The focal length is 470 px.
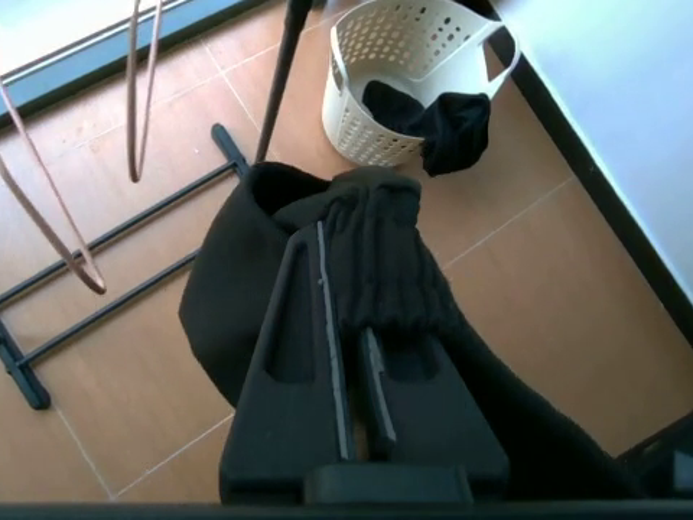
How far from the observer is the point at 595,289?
1701 mm

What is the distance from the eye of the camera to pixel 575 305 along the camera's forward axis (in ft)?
5.470

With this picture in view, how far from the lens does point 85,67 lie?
142.3cm

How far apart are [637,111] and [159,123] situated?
1.464m

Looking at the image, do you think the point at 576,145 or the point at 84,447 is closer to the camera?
the point at 84,447

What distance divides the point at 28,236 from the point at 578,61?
1.774 m

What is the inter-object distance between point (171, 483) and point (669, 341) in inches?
67.57

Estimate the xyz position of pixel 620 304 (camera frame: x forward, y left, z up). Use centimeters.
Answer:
(172.0, -94.1, -15.3)

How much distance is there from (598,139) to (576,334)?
65.4cm

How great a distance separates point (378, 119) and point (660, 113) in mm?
805

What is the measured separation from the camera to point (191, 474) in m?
1.284

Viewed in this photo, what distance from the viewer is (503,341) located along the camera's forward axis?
156.7 centimetres

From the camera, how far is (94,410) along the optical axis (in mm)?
1248

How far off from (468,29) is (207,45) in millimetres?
845

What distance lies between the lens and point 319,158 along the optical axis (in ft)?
5.092

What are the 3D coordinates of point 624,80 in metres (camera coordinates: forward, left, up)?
(1.474, -0.819, 0.534)

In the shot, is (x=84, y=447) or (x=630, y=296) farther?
(x=630, y=296)

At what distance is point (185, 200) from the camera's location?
1.434 m

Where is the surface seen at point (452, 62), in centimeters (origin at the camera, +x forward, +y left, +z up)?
(148.2, -32.2, 60.6)

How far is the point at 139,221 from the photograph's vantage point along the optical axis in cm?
137.8
